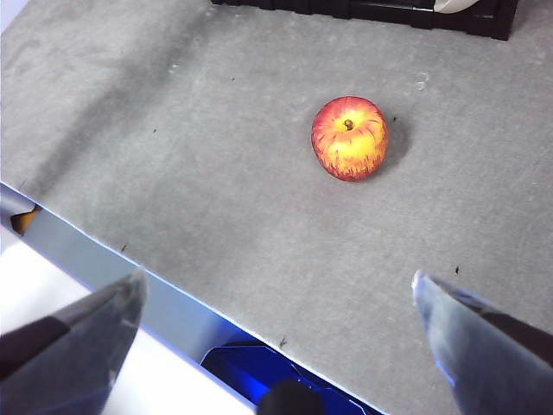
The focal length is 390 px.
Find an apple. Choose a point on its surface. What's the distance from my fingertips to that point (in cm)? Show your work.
Where the fingertips would meet: pixel (283, 281), depth ≈ 13.4 cm
Apple: pixel (348, 130), depth ≈ 35.0 cm
Forward = object depth − fingertip depth = 35.0 − 13.4 = 21.6 cm
Right of the fingertips ≈ 5.9 cm
Down from the fingertips ≈ -9.4 cm
Total distance = √(forward² + right² + down²) = √(21.6² + 5.9² + (-9.4)²) = 24.3 cm
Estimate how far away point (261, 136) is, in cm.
44.7
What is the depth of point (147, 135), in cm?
50.7
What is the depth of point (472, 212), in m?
0.343
